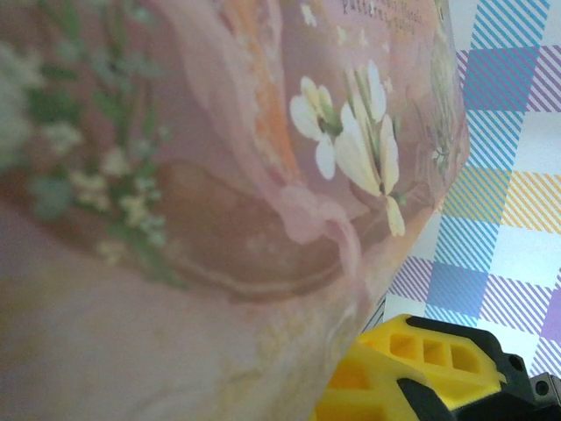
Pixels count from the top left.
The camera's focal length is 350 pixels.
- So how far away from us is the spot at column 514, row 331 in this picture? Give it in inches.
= 22.7
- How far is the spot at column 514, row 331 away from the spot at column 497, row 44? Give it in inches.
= 18.2
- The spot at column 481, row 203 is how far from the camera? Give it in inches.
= 22.1
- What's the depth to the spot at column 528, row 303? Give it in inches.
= 21.9
